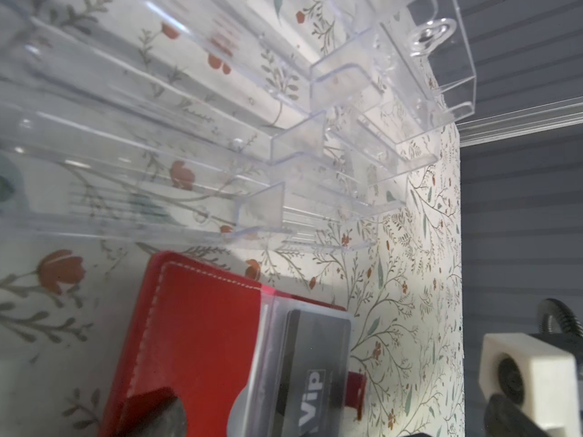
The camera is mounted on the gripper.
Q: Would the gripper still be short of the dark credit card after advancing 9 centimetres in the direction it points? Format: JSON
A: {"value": false}
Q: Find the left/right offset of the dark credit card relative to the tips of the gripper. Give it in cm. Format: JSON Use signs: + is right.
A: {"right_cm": -1.1}
